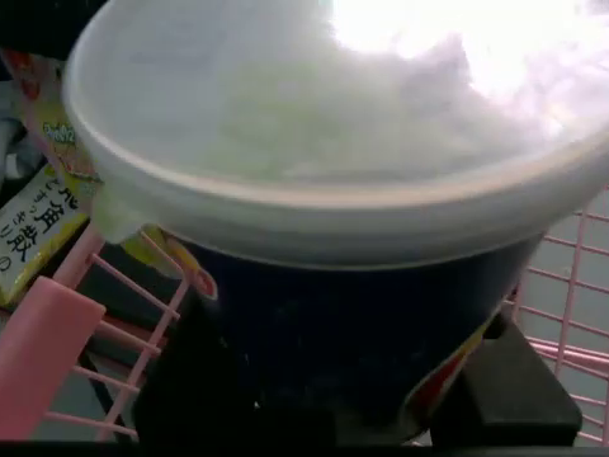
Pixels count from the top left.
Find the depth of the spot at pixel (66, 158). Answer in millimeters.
328 mm
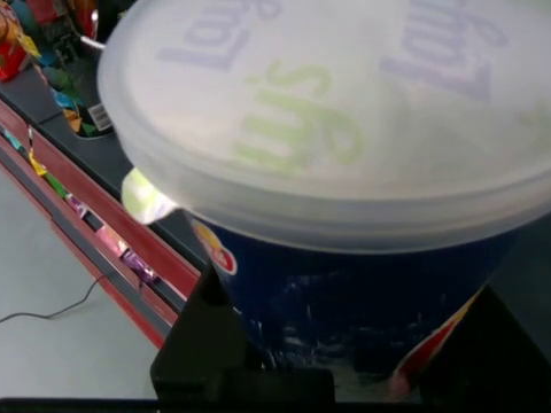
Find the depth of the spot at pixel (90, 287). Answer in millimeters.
1380 mm
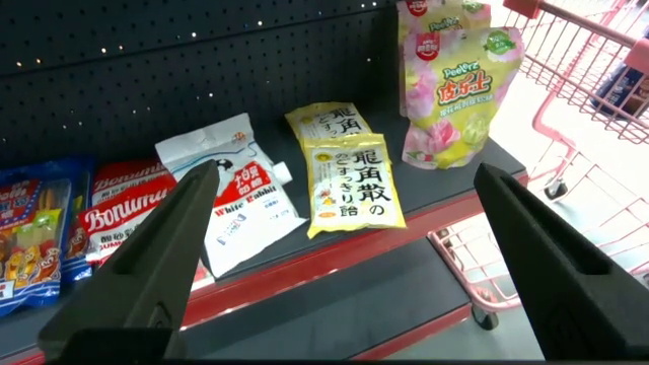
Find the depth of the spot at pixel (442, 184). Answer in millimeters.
509 mm
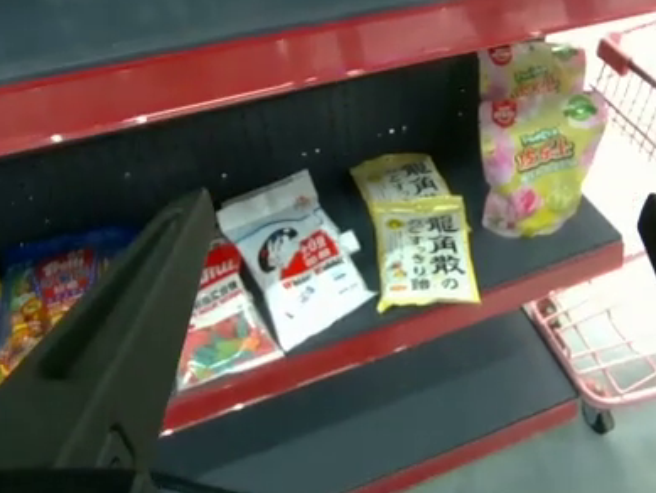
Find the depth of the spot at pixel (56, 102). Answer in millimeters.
368 mm
